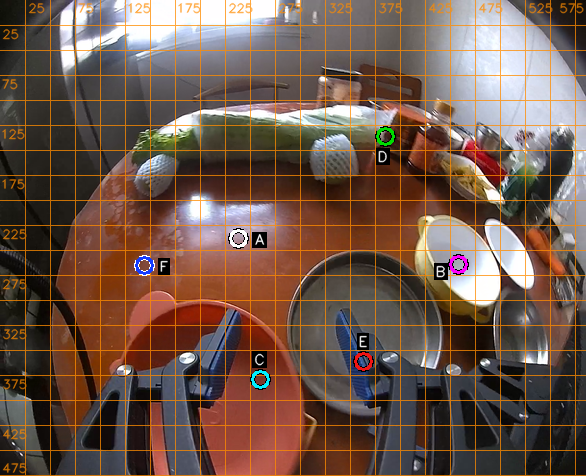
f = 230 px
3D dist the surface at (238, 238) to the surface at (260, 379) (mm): 148
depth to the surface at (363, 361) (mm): 77
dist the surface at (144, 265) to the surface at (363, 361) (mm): 232
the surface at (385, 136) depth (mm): 354
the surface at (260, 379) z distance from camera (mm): 137
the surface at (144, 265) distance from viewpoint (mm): 209
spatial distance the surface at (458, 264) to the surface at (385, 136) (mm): 272
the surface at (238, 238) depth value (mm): 237
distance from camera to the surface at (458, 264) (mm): 220
